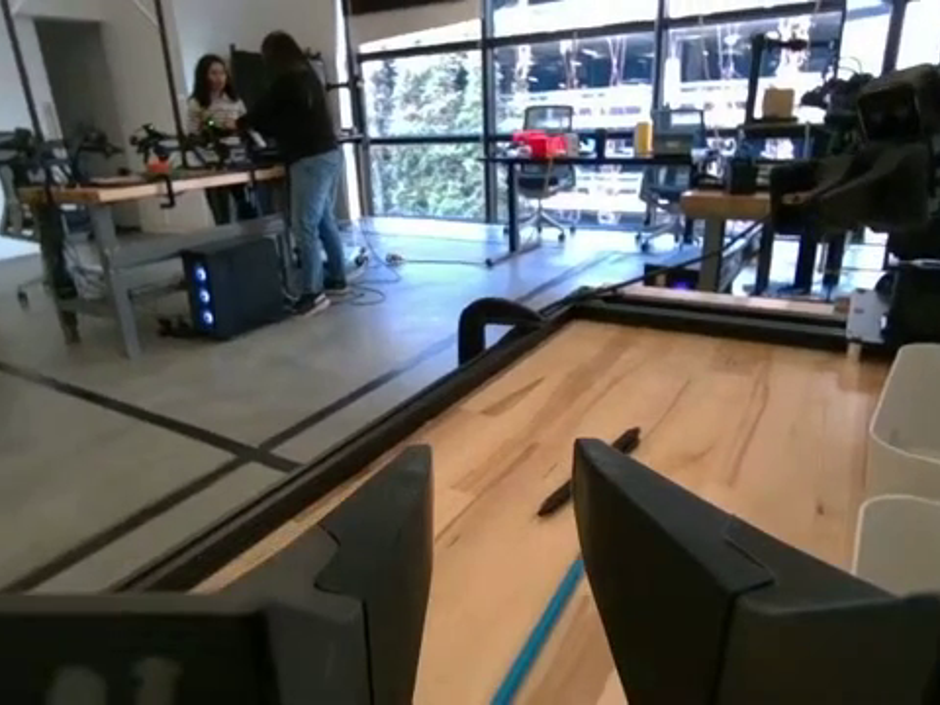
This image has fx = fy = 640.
the blue pencil at (541, 633) height off gripper centerline, wrist view	down 18.3 cm
TCP lateral offset to the blue pencil at (541, 633)	right 4.0 cm
the blue pencil at (541, 633) forward distance from tips along the gripper's pointing direction	15.7 cm
